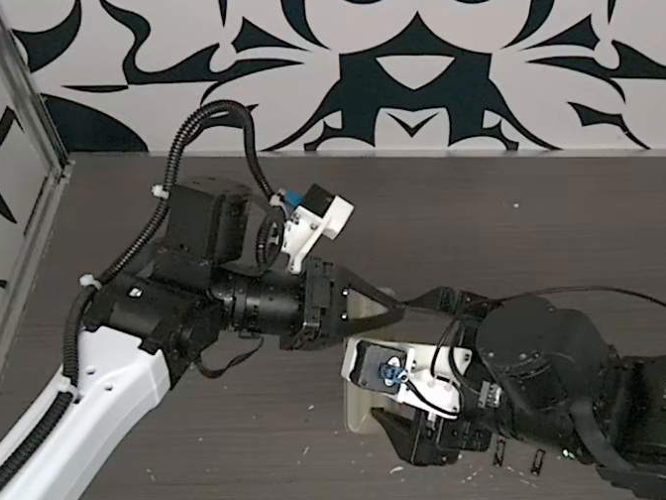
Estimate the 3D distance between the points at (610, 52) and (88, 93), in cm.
81.1
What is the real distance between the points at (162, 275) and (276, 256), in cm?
10.6
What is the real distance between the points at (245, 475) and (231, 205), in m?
0.43
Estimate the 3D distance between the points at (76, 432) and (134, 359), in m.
0.06
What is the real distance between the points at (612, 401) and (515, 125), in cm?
81.9
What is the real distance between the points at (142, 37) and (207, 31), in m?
0.10
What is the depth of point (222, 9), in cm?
107.5
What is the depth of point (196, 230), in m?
0.59
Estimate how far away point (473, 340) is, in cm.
47.3
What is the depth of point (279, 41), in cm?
111.1
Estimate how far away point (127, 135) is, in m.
1.25
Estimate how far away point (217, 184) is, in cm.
62.1
